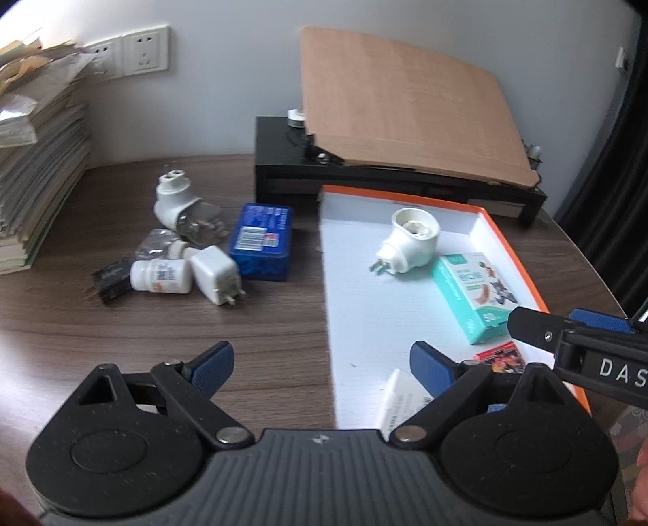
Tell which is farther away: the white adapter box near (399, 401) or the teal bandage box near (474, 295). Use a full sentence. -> Comparing the teal bandage box near (474, 295) and the white adapter box near (399, 401), the more distant object is the teal bandage box.
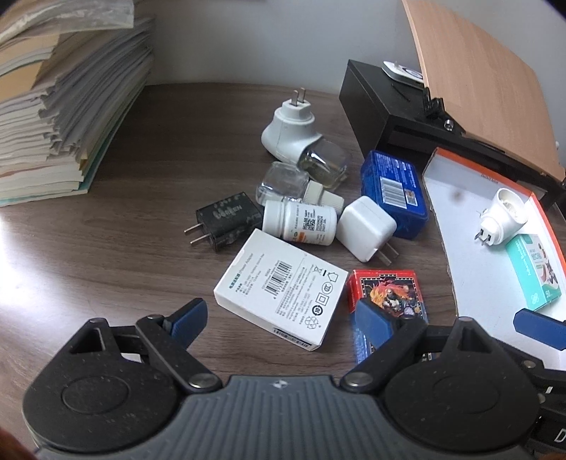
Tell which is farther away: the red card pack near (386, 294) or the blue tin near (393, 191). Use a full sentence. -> Comparing the blue tin near (393, 191) and the red card pack near (386, 294), the more distant object is the blue tin.
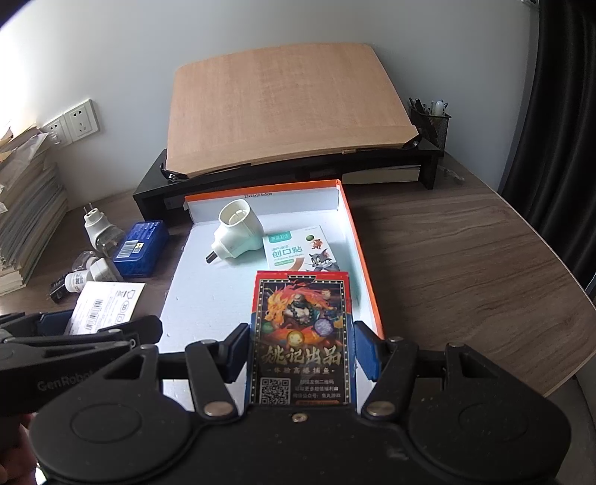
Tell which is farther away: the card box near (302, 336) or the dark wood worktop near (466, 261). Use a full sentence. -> Comparing the dark wood worktop near (466, 261) and the card box near (302, 336), the more distant object is the dark wood worktop.
